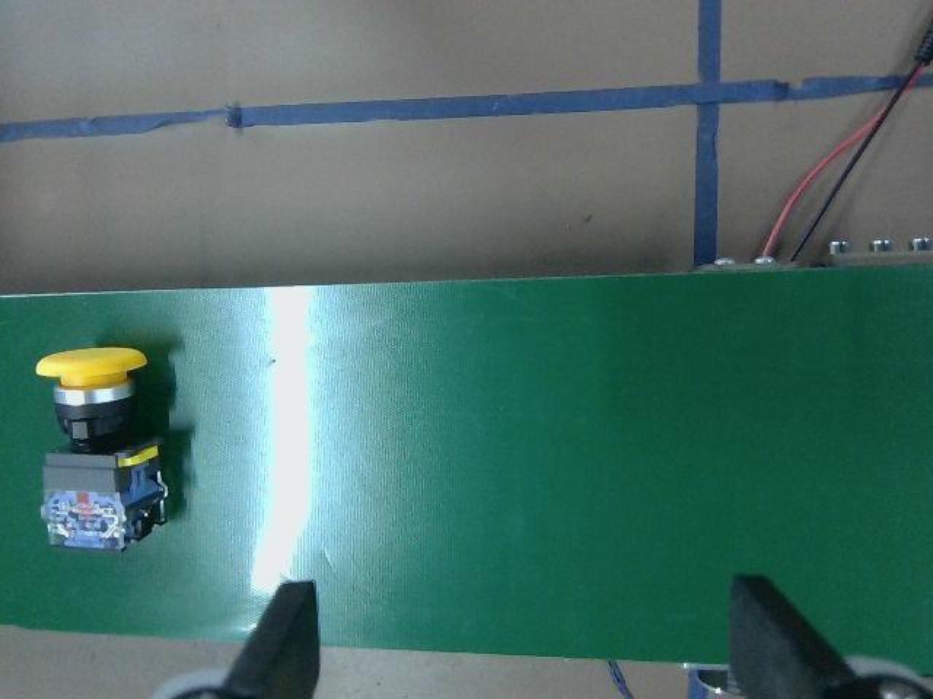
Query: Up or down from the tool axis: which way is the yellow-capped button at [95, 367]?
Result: up
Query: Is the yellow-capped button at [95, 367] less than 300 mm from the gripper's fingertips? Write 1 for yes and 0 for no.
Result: 1
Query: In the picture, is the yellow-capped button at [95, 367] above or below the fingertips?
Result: above
